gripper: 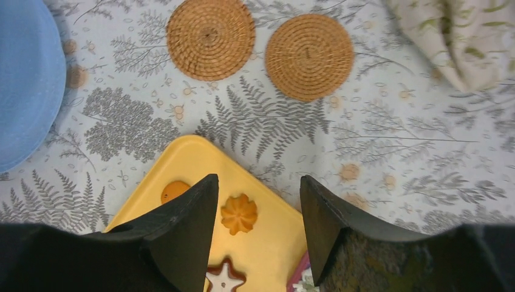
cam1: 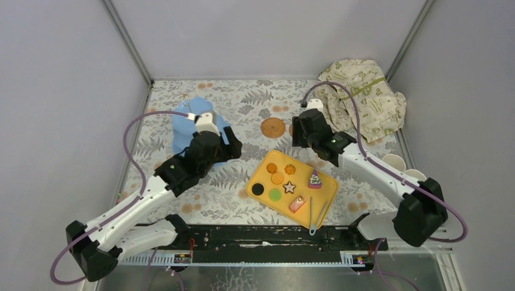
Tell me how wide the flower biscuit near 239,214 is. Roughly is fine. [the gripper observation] The span of the flower biscuit near 239,214 from edge to edge is 4 centimeters.
